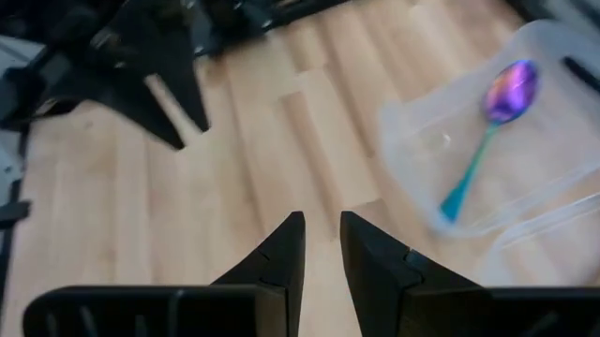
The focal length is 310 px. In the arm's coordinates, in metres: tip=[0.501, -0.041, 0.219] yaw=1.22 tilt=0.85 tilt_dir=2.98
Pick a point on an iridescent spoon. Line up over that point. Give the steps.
Iridescent spoon: at (513, 89)
Where the gripper would land: (355, 288)
Offset right in the image ≈ 0.171 m
Offset up in the image ≈ 0.178 m
Image right, in the arm's axes = (cos(yaw), sin(yaw)) = (cos(1.22), sin(1.22)) = (0.344, 0.939)
Image up, in the arm's axes = (-sin(yaw), cos(yaw)) = (-0.939, 0.344)
Move = offset right × image right + offset up × image up = 0.171 × (0.344, 0.939) + 0.178 × (-0.939, 0.344) = (-0.108, 0.222) m
New position = tip + move = (0.501, -0.041) + (-0.108, 0.222) = (0.393, 0.181) m
Distance to move = √((-0.108)² + 0.222²) = 0.247 m
Lined up before the move (within 0.02 m)? 0.247 ≥ 0.02, so no
